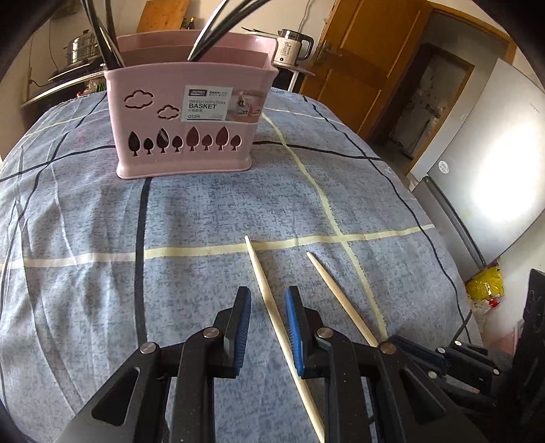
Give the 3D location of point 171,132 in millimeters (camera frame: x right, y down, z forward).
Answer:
(-86, -93, 151)

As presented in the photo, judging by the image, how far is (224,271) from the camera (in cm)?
13.9

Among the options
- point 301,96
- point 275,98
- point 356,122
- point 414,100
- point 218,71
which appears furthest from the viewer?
point 414,100

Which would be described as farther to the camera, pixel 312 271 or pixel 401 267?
pixel 401 267

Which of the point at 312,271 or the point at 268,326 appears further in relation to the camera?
the point at 312,271

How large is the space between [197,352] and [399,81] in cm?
200.5

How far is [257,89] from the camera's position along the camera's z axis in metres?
0.142

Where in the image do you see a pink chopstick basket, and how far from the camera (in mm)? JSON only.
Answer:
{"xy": [184, 125], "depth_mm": 150}

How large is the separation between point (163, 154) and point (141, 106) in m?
0.054

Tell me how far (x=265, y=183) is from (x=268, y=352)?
0.151m

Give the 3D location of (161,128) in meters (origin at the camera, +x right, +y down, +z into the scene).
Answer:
(-0.093, -0.094, 0.144)

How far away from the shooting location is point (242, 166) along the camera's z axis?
0.209 metres

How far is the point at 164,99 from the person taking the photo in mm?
122

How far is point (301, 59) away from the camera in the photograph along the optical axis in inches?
33.93

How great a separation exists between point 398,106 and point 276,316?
3.411m

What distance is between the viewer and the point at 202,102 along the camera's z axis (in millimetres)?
138

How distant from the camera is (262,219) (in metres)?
0.175

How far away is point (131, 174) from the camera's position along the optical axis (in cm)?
16.3
